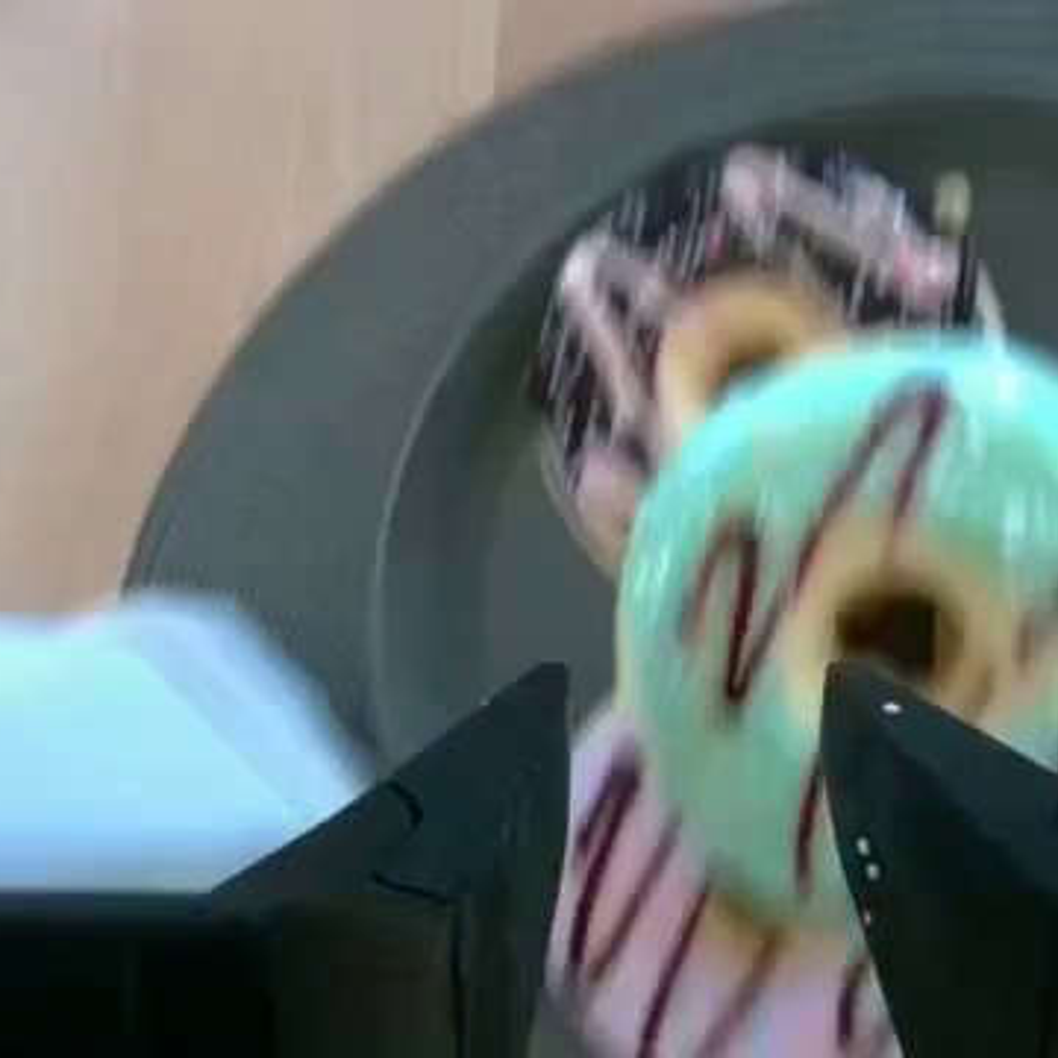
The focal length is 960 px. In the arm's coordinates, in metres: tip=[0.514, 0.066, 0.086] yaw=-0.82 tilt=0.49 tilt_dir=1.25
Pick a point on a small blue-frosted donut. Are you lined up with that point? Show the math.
Small blue-frosted donut: pixel (915, 512)
Going straight down, the gripper lands at: (730, 691)
Error right in the image ≈ 0.025 m
Error up in the image ≈ 0.023 m
Image right, in the arm's axes = (cos(yaw), sin(yaw)) = (cos(-0.82), sin(-0.82)) = (0.682, -0.731)
Image up, in the arm's axes = (-sin(yaw), cos(yaw)) = (0.731, 0.682)
Move = error right × image right + error up × image up = 0.025 × (0.682, -0.731) + 0.023 × (0.731, 0.682) = (0.034, -0.003) m
Goal = tip + move = (0.514, 0.066) + (0.034, -0.003) = (0.548, 0.063) m
Length of the move = √(0.034² + (-0.003)²) = 0.034 m
Lined up (within 0.02 m)? 0.034 ≥ 0.02, so no
